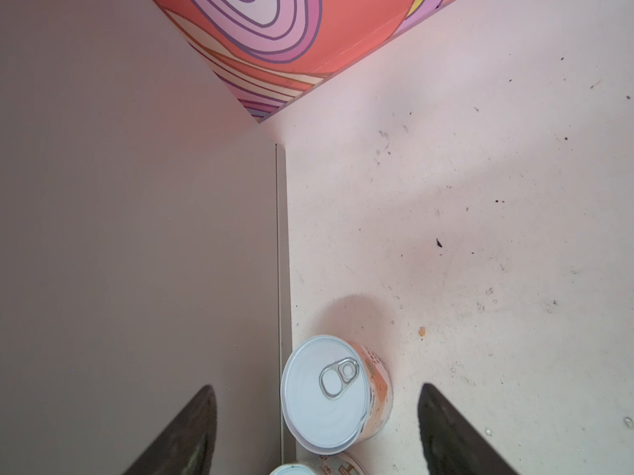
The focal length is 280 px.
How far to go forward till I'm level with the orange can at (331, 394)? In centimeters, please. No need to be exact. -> The fingertips would come level with the orange can at (331, 394) after a forward move of 8 cm.
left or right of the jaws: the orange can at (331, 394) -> With respect to the fingers, the orange can at (331, 394) is located on the right.
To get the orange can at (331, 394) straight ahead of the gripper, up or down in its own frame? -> For pointing at the orange can at (331, 394), the required vertical shift in the gripper's own frame is down.
